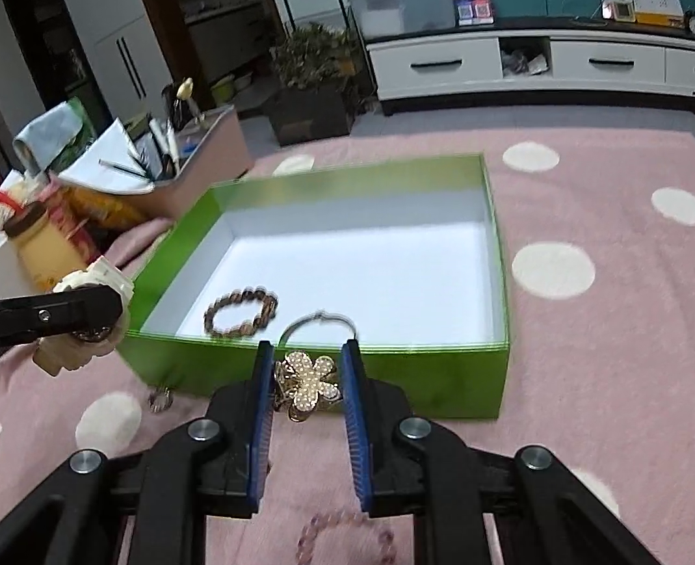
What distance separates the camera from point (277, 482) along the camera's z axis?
22.3cm

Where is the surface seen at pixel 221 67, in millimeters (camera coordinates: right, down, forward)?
(-1036, -1801, 2891)

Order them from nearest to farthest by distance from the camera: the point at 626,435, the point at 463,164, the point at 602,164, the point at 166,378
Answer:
1. the point at 626,435
2. the point at 166,378
3. the point at 463,164
4. the point at 602,164

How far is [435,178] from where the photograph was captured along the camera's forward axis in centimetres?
34.0

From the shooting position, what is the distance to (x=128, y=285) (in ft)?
0.610

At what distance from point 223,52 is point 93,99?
1475 millimetres

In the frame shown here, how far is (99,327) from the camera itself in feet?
0.512

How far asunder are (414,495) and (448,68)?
1.848m

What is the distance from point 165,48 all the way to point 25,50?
186.9 cm

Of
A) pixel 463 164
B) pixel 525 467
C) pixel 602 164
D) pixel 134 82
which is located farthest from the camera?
pixel 134 82

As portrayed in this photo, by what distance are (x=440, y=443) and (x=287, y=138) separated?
75.61 inches

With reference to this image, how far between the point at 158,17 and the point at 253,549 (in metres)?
2.825

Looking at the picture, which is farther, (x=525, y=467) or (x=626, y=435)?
(x=626, y=435)

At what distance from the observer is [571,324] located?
257 mm

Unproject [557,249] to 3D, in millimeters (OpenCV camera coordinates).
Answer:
(183, -25, 314)

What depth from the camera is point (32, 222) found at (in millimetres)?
344

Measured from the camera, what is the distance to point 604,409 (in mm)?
204

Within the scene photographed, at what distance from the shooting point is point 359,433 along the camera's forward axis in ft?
0.281

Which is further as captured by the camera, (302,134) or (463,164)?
(302,134)

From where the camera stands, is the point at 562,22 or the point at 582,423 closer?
the point at 582,423

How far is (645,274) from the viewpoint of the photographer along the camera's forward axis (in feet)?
0.869

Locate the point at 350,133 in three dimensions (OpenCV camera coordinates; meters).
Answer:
(0.023, -0.690, 1.775)

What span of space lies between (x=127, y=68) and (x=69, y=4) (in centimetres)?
80.4
